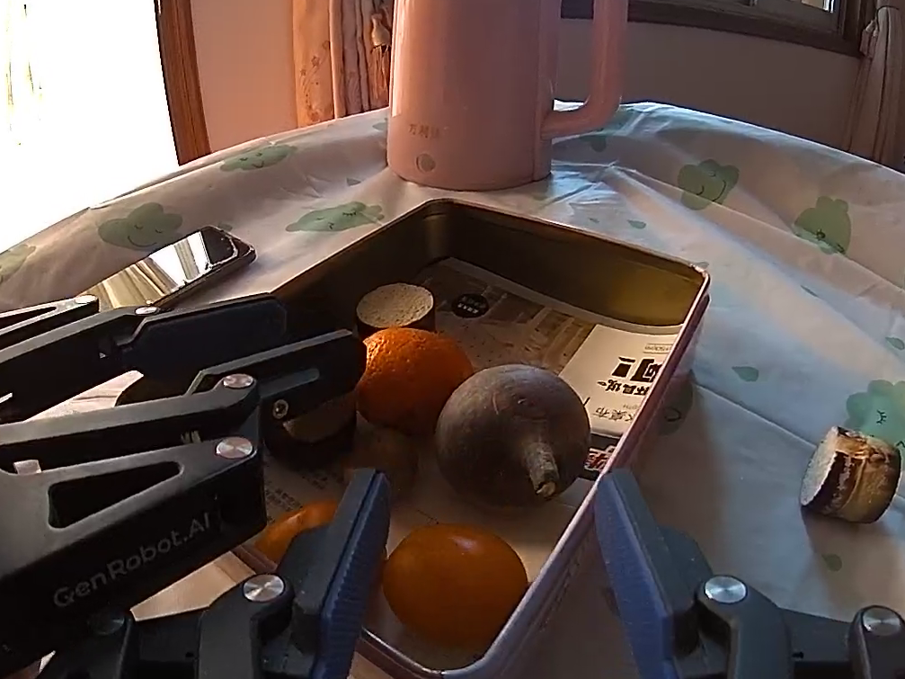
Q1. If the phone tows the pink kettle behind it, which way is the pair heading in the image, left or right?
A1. Left.

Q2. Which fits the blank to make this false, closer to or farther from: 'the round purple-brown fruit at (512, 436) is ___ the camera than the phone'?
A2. Farther from.

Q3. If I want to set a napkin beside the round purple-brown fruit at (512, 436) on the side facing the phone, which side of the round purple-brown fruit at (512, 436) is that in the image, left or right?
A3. Left.

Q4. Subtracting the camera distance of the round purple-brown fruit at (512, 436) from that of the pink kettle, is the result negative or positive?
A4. Positive.

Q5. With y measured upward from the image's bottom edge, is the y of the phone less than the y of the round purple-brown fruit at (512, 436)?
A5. No.

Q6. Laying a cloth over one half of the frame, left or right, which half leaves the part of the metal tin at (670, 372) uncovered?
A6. Left.

